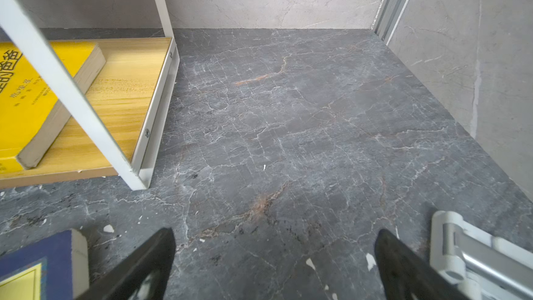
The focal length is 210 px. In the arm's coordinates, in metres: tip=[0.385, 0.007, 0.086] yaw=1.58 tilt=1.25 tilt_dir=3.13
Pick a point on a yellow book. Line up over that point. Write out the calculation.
Yellow book: at (32, 116)
Spot straight below the gripper: (265, 275)
Offset right in the picture: about -0.190 m
Offset up in the picture: about 0.089 m
Picture right, in the arm's axes = (cos(yaw), sin(yaw)) = (cos(1.58), sin(1.58)) = (-0.009, 1.000)
Picture up, in the arm's axes = (-sin(yaw), cos(yaw)) = (-1.000, -0.009)
Move = offset right * picture right + offset up * picture up = -0.190 * (-0.009, 1.000) + 0.089 * (-1.000, -0.009) = (-0.087, -0.191) m
New position = tip + move = (0.385, 0.007) + (-0.087, -0.191) = (0.298, -0.184) m
Length of the move = sqrt((-0.087)^2 + (-0.191)^2) = 0.210 m
Already lined up (within 0.02 m)? 0.210 >= 0.02, so no
